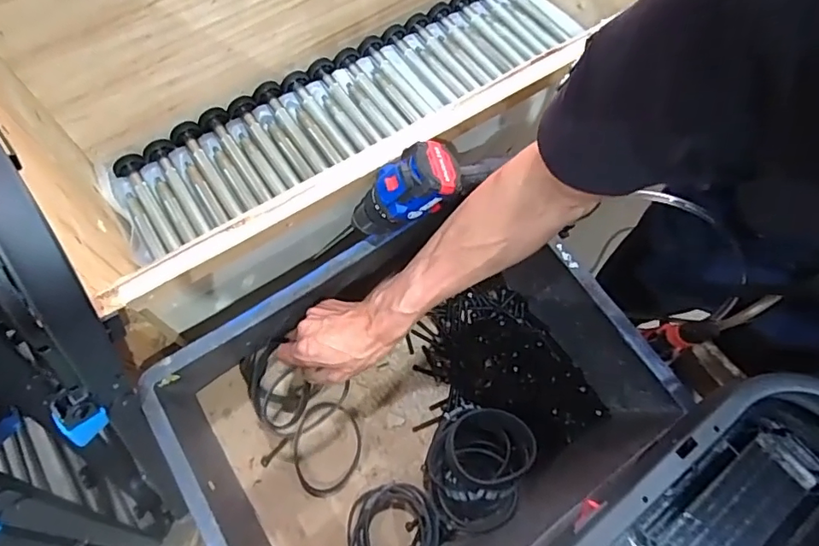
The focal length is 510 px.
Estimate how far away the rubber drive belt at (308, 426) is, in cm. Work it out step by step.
Endpoints: (323, 401), (323, 498)
Real span ≈ 12.2 cm
Span in pixels = 498 - 401 = 97 px
Distance = focal length * real span / span in pixels = 510 * 12.2 / 97 = 64.1 cm
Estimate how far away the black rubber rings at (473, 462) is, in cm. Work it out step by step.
Endpoints: (474, 406), (474, 533)
Real span ≈ 14.6 cm
Span in pixels = 533 - 406 = 127 px
Distance = focal length * real span / span in pixels = 510 * 14.6 / 127 = 58.6 cm
